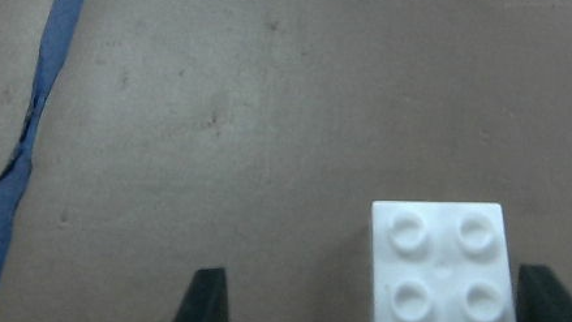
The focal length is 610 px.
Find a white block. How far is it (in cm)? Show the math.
Position in the image: (443, 296)
Edge pixels: (375, 276), (510, 274)
Apparent span = √((510 − 375)² + (276 − 274)²) = 135 px
Real span ≈ 3.2 cm
Depth = focal length × real span / apparent span = 610 × 3.2 / 135 = 14.5 cm
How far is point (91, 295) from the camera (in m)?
0.159
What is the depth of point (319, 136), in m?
0.181
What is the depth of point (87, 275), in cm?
16.2
